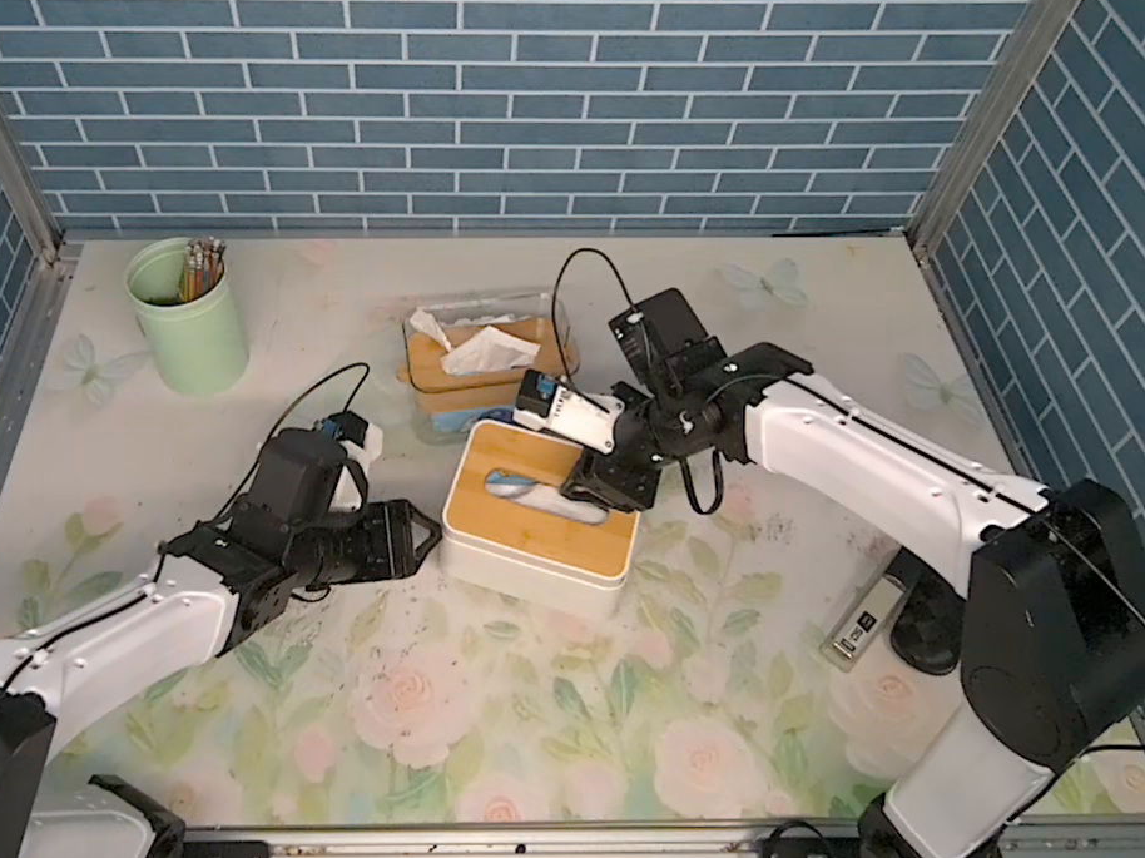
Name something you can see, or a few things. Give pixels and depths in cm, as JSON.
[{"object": "green pencil cup", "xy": [198, 343], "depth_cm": 98.3}, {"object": "small grey remote device", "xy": [852, 638], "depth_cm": 86.0}, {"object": "bundle of coloured pencils", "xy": [203, 261], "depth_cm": 96.0}]
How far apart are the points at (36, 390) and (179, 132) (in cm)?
35.2
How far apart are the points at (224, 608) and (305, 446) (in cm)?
14.3
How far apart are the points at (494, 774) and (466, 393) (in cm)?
36.2
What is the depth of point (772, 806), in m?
0.798
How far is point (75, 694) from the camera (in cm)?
48.2
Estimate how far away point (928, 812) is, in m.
0.622
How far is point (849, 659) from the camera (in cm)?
86.4
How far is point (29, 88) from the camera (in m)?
1.089
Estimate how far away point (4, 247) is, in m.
1.177
